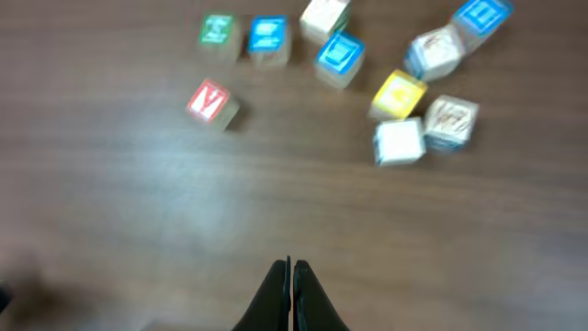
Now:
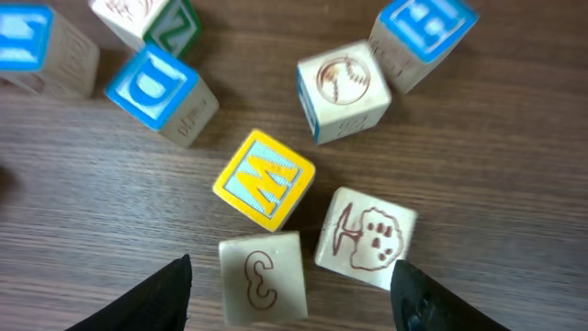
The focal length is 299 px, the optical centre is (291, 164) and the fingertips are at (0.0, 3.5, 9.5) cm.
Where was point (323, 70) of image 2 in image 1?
[425, 43]
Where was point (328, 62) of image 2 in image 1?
[428, 40]
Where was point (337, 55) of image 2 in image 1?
[432, 36]
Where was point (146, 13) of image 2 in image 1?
[331, 16]
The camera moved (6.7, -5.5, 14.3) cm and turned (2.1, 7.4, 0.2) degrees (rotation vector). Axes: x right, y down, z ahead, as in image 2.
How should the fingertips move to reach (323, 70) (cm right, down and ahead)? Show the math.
Match in image 1: (425, 43)
Lens distortion: small
Corrected for the turn = (425, 43) rotated by (-2.1, -7.4, -0.2) degrees = (379, 60)
Shift in x = 379 - 323 = 56 px
Pixels from centre = 379 - 291 = 88 px
Depth = (focal length × move right - pixels from centre × move ahead) / shift = (299 × 6.7 - 88 × 14.3) / 56 = (2003.3 - 1258.4) / 56 = 744.9 / 56 = 13.3 cm
Right of the camera = (x - centre x) × depth / focal length = (323 - 291) × 13.3 / 299 = 1.4 cm
Down from the camera = (y - centre y) × depth / focal length = (70 - 164) × 13.3 / 299 = -4.2 cm
From the fingertips = (right, down, depth) - fingertips = (1.4, -4.2, 13.3) - (0.0, 3.5, 9.5) = (1.4, -7.7, 3.8) cm
Would closing now pinch that exact spot? no
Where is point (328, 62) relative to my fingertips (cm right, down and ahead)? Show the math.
Match in image 1: (428, 40)
Lens distortion: small
Corrected for the turn = (428, 40) rotated by (-2.1, -7.4, -0.2) degrees = (382, 58)
Shift in x = 382 - 328 = 54 px
Pixels from centre = 382 - 291 = 91 px
Depth = (focal length × move right - pixels from centre × move ahead) / shift = (299 × 6.7 - 91 × 14.3) / 54 = (2003.3 - 1301.3) / 54 = 702 / 54 = 13.0 cm
Right of the camera = (x - centre x) × depth / focal length = (328 - 291) × 13.0 / 299 = 1.6 cm
Down from the camera = (y - centre y) × depth / focal length = (62 - 164) × 13.0 / 299 = -4.4 cm
From the fingertips = (right, down, depth) - fingertips = (1.6, -4.4, 13.0) - (0.0, 3.5, 9.5) = (1.6, -7.9, 3.5) cm
Would closing now pinch that exact spot? no
